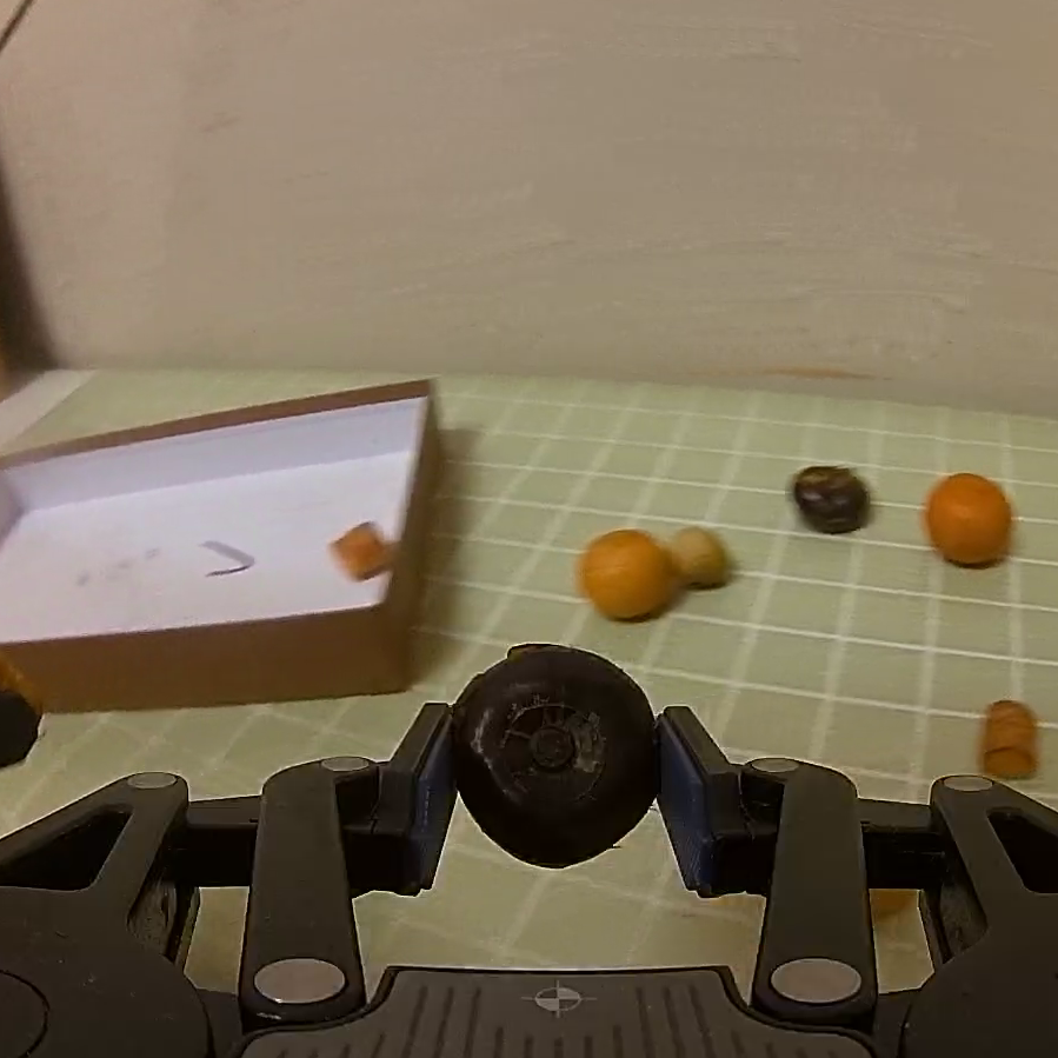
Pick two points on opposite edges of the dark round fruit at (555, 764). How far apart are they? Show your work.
True size ≈ 3.6 cm
Edges: (555, 645), (555, 866)
Size in pixels = 866 - 645 = 221 px
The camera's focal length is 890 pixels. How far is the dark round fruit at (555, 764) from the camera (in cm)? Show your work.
Distance from the camera = focal length × true size / size in pixels = 890 × 3.6 / 221 = 14.5 cm
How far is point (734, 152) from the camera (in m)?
0.489
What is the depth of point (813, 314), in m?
0.528
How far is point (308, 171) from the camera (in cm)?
60.1
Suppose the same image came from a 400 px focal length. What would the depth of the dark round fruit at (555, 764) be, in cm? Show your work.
Distance from the camera = focal length × true size / size in pixels = 400 × 3.6 / 221 = 6.5 cm
